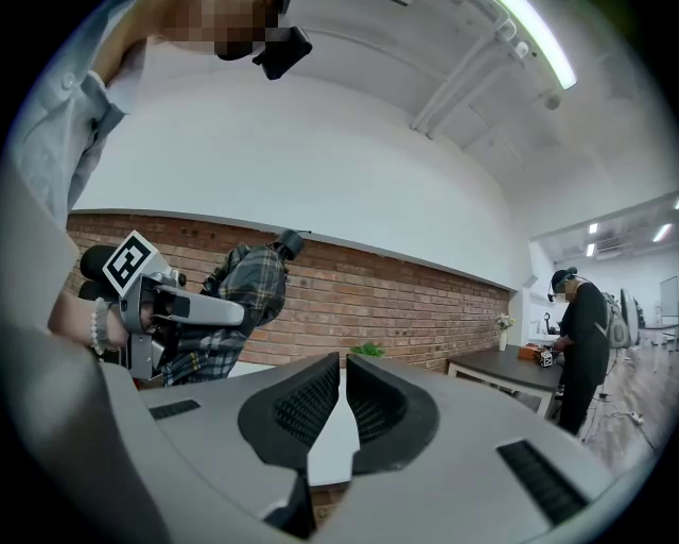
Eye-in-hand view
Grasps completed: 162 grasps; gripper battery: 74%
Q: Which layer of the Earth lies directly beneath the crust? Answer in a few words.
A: The mantle
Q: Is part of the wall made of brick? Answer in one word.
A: Yes
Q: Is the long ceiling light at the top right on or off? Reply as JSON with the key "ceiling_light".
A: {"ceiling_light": "on"}
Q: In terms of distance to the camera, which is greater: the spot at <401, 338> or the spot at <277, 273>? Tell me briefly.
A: I'd go with the spot at <401, 338>.
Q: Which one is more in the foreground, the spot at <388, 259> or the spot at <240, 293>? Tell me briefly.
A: That would be the spot at <240, 293>.
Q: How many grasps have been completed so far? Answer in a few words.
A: 162 grasps
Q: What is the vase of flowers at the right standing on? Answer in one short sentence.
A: The vase of flowers is standing on the dark-topped table.
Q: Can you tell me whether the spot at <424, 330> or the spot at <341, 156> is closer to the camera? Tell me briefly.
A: Should be the spot at <341, 156>.
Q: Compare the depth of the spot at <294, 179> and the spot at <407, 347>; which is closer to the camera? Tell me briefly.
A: The spot at <294, 179> is closest.
